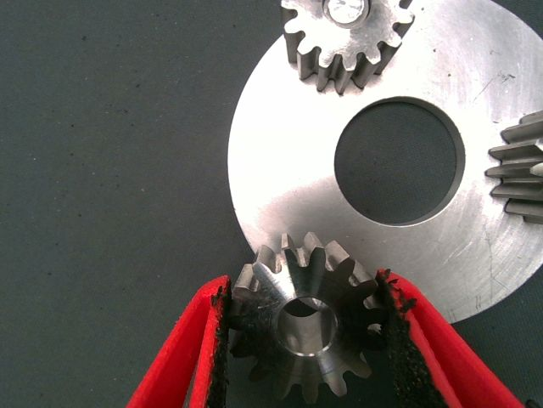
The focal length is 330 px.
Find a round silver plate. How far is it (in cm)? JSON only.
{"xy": [468, 61], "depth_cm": 12.5}
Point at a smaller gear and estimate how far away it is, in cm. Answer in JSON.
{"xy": [519, 172], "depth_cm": 11.1}
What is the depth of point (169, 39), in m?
0.14
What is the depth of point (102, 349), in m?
0.15
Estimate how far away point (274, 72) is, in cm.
13.0
